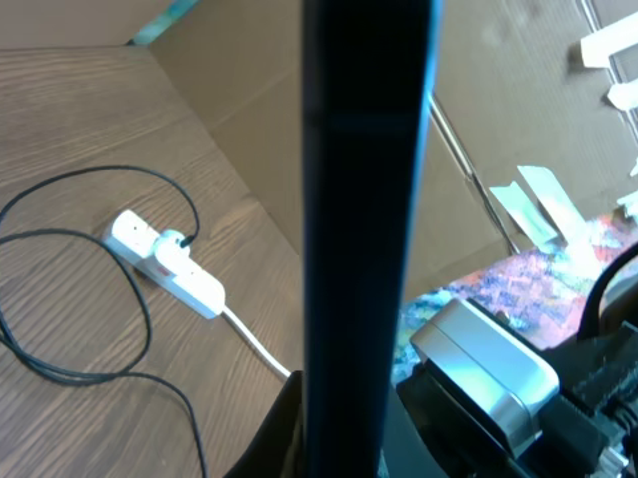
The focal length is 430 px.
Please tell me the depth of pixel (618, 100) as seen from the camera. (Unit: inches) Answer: 32.4
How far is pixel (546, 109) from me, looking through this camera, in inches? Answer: 33.4
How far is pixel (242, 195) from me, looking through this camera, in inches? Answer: 37.6
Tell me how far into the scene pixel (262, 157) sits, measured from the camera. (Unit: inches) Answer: 38.6
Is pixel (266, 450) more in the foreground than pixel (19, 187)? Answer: yes
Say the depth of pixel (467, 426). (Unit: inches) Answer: 6.8
